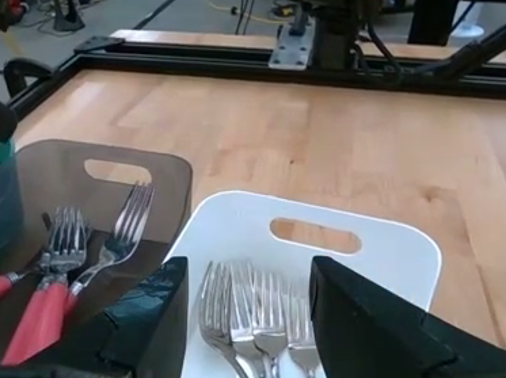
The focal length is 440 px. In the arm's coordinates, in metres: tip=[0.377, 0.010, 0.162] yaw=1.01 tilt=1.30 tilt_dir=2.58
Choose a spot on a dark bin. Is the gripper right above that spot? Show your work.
Dark bin: pixel (109, 189)
Going straight down, the gripper lands: below the image
Offset right in the image ≈ -0.090 m
Offset up in the image ≈ 0.214 m
Image right, in the arm's axes = (cos(yaw), sin(yaw)) = (cos(1.01), sin(1.01)) = (0.532, 0.847)
Image up, in the arm's axes = (-sin(yaw), cos(yaw)) = (-0.847, 0.532)
Move = offset right × image right + offset up × image up = -0.090 × (0.532, 0.847) + 0.214 × (-0.847, 0.532) = (-0.229, 0.038) m
Goal = tip + move = (0.377, 0.010) + (-0.229, 0.038) = (0.148, 0.048) m
Distance to move = √((-0.229)² + 0.038²) = 0.232 m
Lined up (within 0.02 m)? 0.232 ≥ 0.02, so no
